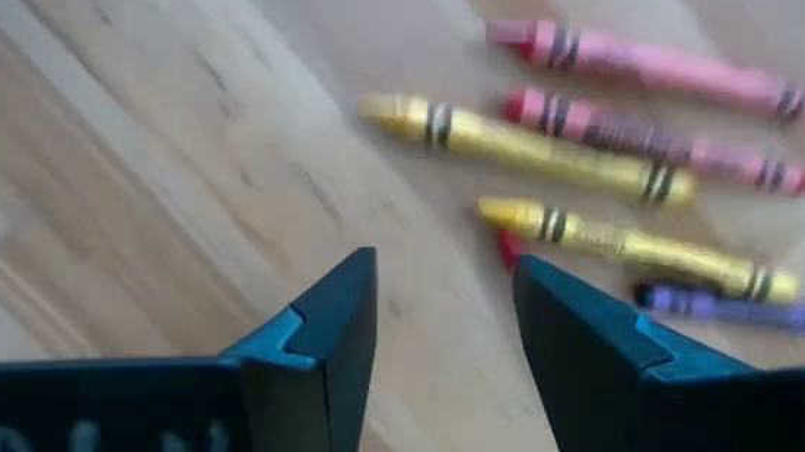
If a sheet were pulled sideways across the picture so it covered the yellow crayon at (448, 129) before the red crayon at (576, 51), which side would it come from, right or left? left
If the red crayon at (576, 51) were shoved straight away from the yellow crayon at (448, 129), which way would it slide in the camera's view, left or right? right
